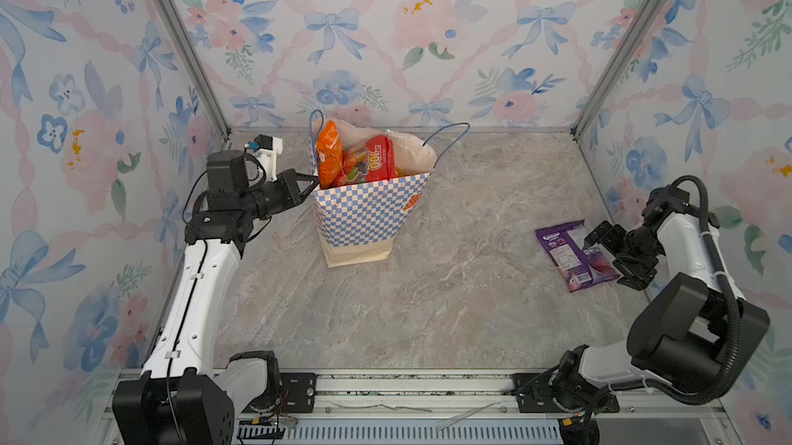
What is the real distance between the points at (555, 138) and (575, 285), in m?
0.516
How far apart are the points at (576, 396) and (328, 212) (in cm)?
58.4
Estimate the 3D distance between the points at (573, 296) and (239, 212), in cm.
78.6
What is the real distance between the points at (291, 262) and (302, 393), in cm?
29.4
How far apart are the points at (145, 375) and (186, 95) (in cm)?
84.6
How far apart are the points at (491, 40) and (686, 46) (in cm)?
43.5
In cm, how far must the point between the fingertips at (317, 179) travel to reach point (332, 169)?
5.9
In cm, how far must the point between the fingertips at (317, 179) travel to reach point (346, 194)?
6.8
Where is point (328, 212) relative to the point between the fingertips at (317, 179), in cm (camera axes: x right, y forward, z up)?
2.3, 0.2, -7.0
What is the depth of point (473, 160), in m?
1.156
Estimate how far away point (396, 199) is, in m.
0.826
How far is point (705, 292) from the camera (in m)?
0.434
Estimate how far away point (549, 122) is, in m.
1.263
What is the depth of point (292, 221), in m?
1.011
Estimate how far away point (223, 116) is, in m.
1.222
